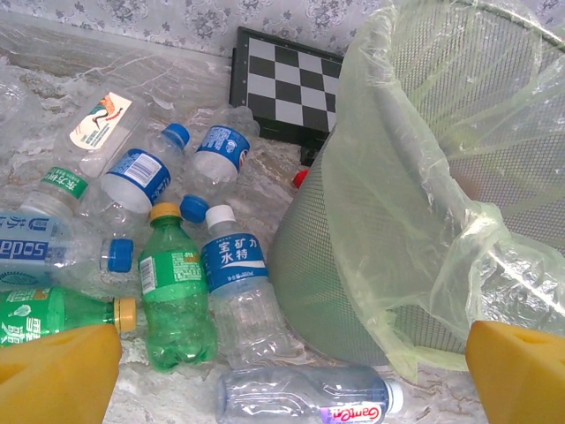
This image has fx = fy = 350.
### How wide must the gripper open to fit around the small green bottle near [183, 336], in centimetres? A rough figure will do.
6

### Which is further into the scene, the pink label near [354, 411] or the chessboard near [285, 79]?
chessboard

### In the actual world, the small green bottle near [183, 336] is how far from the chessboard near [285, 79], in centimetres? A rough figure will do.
38

